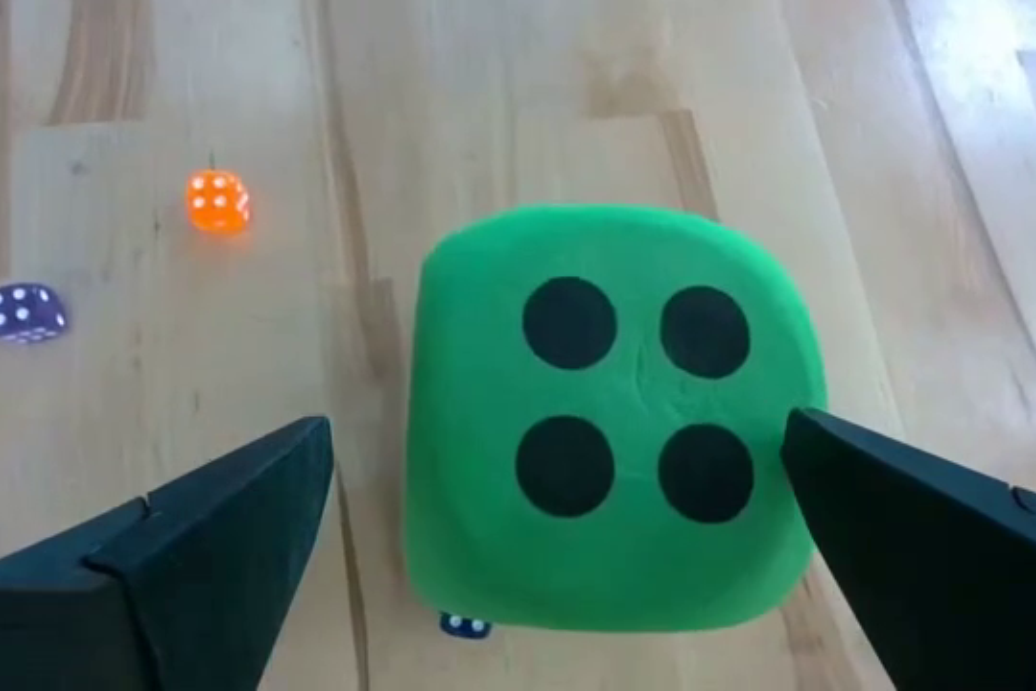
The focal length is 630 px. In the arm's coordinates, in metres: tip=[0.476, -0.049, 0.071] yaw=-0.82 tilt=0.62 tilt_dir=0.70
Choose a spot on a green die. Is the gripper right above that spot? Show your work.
Green die: pixel (605, 415)
Going straight down, the gripper lands at: (575, 446)
Error right in the picture ~ 0.006 m
Error up in the picture ~ 0.004 m
Picture right, in the arm's axes = (cos(yaw), sin(yaw)) = (cos(-0.82), sin(-0.82)) = (0.682, -0.731)
Picture up, in the arm's axes = (-sin(yaw), cos(yaw)) = (0.731, 0.682)
Move = error right * picture right + error up * picture up = 0.006 * (0.682, -0.731) + 0.004 * (0.731, 0.682) = (0.007, -0.002) m
New position = tip + move = (0.476, -0.049) + (0.007, -0.002) = (0.483, -0.051) m
Length of the move = sqrt(0.007**2 + (-0.002)**2) = 0.007 m
Lined up (within 0.02 m)? 0.007 < 0.02, so yes
